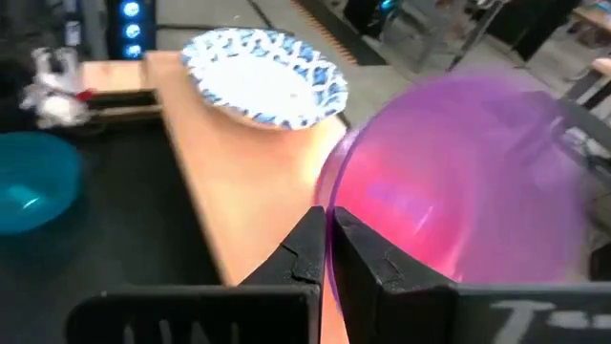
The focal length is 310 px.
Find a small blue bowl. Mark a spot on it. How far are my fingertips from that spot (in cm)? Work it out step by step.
Where the fingertips would meet: pixel (333, 225), depth ~ 10.9 cm
Small blue bowl: pixel (39, 159), depth ~ 35.6 cm
Ahead = object depth - fingertip depth = 35.6 - 10.9 = 24.7 cm
Right of the fingertips ~ -31.6 cm
Down from the fingertips ~ -3.4 cm
Straight-line distance = sqrt(ahead**2 + right**2 + down**2) = sqrt(24.7**2 + (-31.6)**2 + (-3.4)**2) = 40.3 cm
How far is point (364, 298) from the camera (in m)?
0.069
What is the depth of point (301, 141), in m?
0.336
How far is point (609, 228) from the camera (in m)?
2.167
